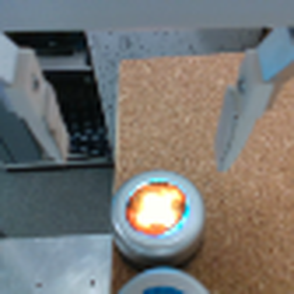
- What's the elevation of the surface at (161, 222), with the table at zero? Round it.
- Its height is 4cm.
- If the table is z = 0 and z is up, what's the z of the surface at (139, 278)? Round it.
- It's 4cm up.
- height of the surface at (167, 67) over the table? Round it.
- Its height is 0cm.
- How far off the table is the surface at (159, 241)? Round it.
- Its height is 4cm.
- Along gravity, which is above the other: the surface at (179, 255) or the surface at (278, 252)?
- The surface at (179, 255) is higher.
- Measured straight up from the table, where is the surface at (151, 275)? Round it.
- Its height is 4cm.
